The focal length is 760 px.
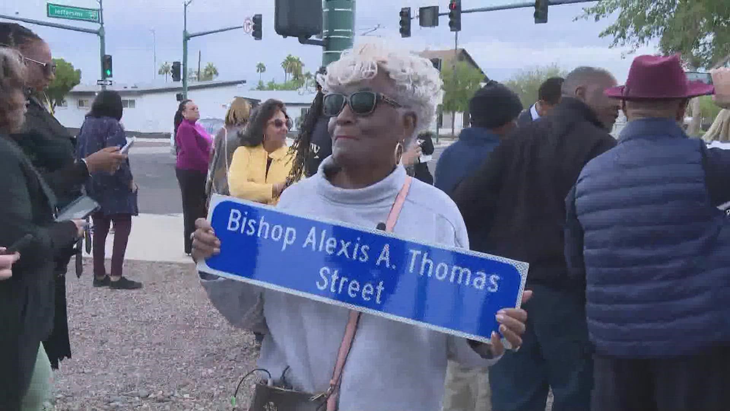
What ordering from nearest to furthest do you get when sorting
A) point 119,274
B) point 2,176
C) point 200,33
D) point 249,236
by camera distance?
1. point 249,236
2. point 2,176
3. point 119,274
4. point 200,33

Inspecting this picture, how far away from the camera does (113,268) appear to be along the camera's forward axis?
7574 mm

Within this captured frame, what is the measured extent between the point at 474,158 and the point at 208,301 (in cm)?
388

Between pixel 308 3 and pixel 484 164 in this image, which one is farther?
pixel 308 3

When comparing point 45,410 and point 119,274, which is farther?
point 119,274

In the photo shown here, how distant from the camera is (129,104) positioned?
64688mm

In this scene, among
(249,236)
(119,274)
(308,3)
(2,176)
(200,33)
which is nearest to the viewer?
(249,236)

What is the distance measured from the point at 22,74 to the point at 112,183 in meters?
4.64

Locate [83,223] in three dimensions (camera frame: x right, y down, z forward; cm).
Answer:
(-116, 7, 313)

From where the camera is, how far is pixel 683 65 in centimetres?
333

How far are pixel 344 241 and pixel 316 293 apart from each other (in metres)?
0.16

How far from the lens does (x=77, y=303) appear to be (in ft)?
22.6

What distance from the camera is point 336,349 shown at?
1964 mm

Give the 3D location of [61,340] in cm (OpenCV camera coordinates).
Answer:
(-152, 68, 380)

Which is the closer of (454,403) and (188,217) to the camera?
(454,403)

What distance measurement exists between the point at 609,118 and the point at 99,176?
5.04 m

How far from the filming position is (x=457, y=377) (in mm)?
4180

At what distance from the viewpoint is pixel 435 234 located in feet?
6.82

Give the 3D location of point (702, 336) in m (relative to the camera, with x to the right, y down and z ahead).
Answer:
(1.21, 0.47, 2.72)

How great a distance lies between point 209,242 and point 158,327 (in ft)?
14.9

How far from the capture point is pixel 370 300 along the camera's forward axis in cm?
197

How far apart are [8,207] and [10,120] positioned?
16.4 inches

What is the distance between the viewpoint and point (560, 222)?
347 cm
